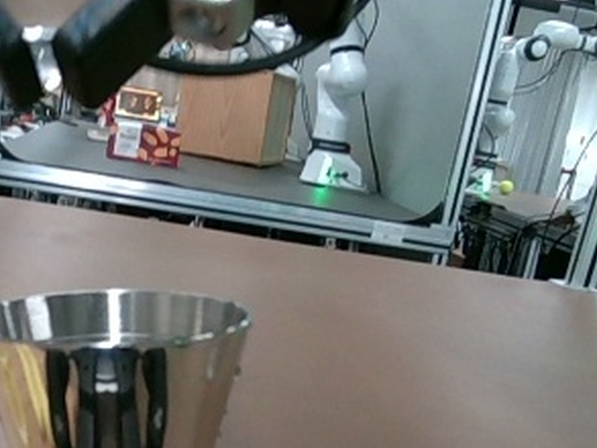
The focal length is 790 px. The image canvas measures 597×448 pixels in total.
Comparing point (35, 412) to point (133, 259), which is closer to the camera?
point (35, 412)

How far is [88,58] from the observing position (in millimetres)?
207

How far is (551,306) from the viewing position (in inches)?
49.07

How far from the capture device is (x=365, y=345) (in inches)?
31.88

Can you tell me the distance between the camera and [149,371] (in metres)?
0.103

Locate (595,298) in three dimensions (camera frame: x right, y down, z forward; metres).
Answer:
(0.487, 0.128, 1.398)

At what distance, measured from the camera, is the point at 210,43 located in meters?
0.223

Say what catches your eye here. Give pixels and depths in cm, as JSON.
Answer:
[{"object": "shiny metal jigger", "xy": [106, 428], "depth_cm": 10.2}]

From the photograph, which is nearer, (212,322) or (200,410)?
(200,410)

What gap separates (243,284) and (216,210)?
0.963 meters

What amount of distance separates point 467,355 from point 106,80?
69.3cm

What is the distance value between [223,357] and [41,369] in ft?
0.086

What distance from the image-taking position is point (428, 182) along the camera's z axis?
2.202 m

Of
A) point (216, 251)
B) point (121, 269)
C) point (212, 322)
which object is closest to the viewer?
point (212, 322)

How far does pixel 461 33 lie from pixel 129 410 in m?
2.214

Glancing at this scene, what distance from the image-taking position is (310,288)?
1.040 m

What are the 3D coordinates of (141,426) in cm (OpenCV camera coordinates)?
(-2.1, 2.8, 10.4)

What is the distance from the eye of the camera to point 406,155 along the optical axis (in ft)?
7.862
